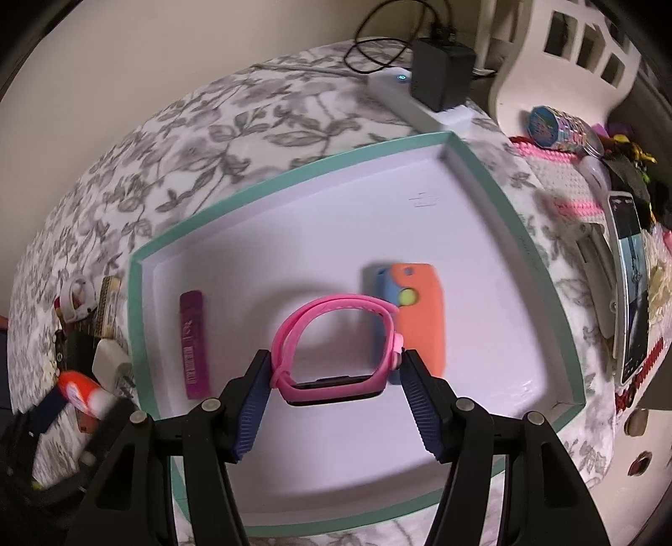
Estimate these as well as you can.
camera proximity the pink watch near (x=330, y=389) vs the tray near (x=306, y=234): The pink watch
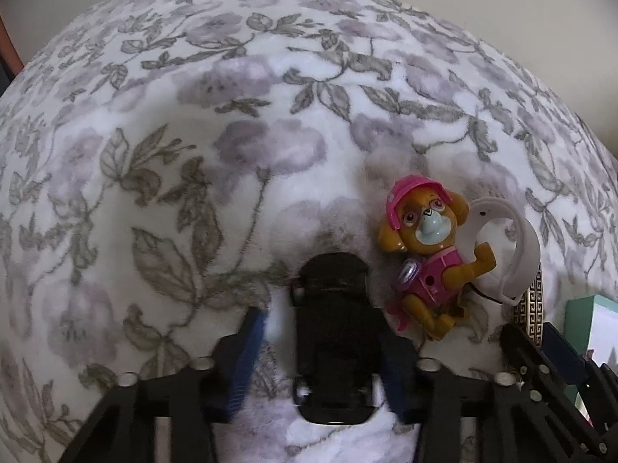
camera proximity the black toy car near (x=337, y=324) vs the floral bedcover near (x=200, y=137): The black toy car
